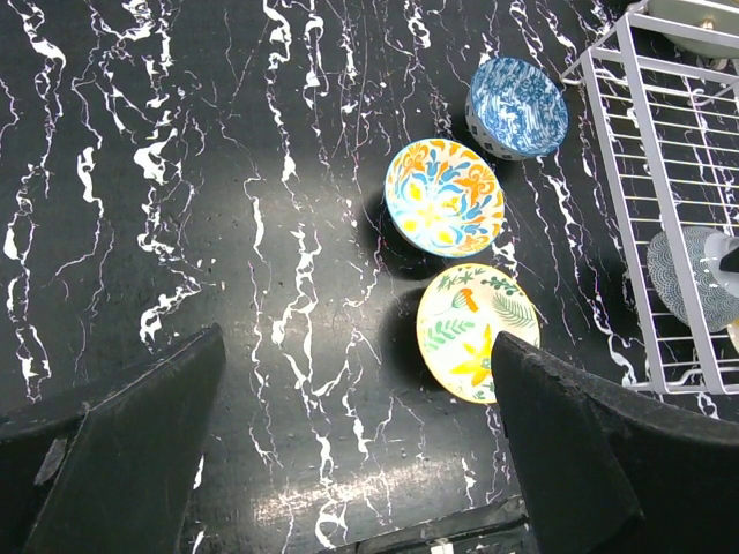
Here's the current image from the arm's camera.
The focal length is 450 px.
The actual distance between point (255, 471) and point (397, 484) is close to 12.4cm.
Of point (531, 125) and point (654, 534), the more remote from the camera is point (531, 125).
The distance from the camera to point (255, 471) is 36.9cm.
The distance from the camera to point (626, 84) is 57.8cm.
